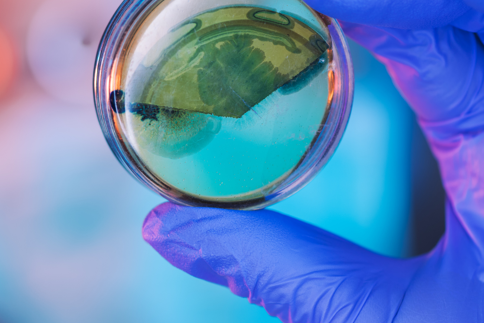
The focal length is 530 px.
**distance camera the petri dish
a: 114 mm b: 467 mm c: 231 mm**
a

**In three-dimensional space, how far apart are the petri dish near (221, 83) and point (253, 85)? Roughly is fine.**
7 mm

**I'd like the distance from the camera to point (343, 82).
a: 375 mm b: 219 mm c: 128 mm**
c

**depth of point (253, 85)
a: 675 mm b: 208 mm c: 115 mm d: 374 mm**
c

